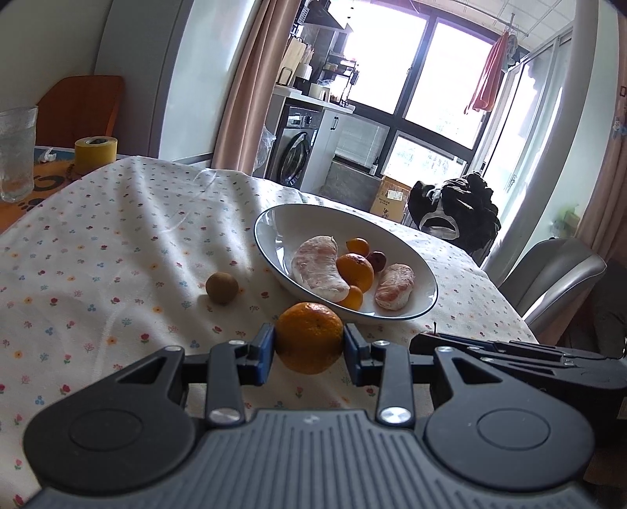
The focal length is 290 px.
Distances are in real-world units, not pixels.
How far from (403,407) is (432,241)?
0.532 metres

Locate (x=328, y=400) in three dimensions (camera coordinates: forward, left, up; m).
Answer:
(0.185, -0.013, -0.096)

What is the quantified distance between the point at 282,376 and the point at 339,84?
2.880 meters

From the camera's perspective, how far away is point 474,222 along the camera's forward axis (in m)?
1.083

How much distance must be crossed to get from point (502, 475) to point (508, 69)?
102.58 inches

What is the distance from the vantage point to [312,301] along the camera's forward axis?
0.231 m

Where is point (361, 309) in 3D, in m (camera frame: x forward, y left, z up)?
(0.278, -0.049, -0.047)

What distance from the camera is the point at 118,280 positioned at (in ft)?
0.682

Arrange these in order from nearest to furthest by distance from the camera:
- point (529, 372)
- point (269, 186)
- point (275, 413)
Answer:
1. point (275, 413)
2. point (529, 372)
3. point (269, 186)

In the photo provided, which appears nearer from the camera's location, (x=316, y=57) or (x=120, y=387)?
(x=120, y=387)

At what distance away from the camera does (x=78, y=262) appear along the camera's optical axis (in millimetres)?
205

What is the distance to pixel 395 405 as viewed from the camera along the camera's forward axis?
63 mm

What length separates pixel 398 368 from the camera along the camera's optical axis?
82 millimetres

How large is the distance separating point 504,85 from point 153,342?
8.501ft

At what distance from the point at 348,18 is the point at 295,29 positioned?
91.8cm

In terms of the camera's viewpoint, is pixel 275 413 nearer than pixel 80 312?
Yes

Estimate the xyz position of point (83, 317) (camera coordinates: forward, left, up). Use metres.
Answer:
(0.166, 0.169, -0.042)

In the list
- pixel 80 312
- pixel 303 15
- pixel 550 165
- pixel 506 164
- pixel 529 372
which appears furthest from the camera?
pixel 506 164

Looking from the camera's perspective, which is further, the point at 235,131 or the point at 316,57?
the point at 316,57

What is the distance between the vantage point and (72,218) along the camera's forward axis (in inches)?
9.74

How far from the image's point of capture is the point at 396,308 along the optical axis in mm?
284

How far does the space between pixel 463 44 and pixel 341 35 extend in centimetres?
120.0

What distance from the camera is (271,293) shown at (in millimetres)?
263
